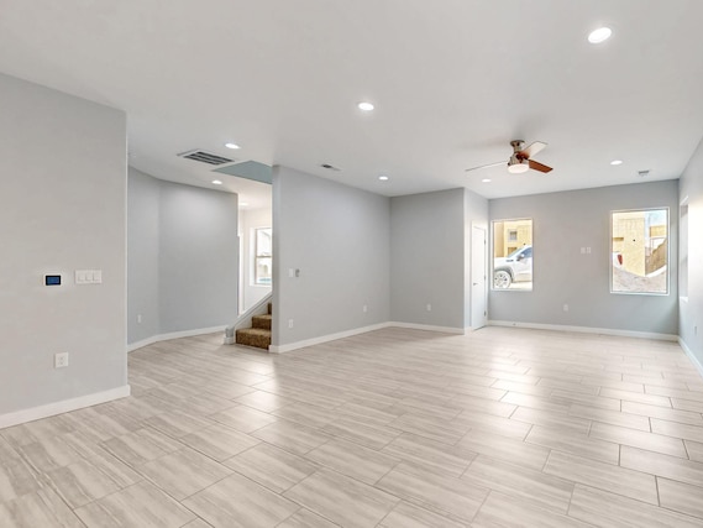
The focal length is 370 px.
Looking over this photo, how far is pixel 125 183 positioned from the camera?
3.66m

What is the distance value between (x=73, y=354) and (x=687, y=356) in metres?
7.42

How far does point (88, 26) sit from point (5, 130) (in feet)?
4.37

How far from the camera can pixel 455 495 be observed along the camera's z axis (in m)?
2.08

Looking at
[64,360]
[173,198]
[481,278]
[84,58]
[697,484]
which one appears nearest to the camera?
[697,484]

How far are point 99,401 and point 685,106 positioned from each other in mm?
6059

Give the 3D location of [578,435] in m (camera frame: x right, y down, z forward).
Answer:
(1.72, 1.30, 2.80)

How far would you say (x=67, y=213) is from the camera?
129 inches

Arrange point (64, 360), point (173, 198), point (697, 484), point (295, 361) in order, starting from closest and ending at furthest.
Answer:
point (697, 484) < point (64, 360) < point (295, 361) < point (173, 198)

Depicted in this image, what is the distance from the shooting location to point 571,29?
2319mm

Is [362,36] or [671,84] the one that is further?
[671,84]

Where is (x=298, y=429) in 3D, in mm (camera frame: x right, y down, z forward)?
(-416, 1304, 2928)

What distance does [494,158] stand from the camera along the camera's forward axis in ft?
16.9

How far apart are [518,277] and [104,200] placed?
24.5 ft

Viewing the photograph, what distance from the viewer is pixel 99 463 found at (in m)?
2.43

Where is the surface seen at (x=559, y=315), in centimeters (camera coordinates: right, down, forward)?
(418, 104, 744)

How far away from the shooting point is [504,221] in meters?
8.18

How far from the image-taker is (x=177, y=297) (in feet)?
21.9

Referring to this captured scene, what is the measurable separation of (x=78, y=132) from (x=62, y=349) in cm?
192

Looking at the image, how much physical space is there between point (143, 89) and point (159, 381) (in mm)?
2997

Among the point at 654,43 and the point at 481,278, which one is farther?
the point at 481,278

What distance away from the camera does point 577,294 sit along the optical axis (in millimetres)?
7240
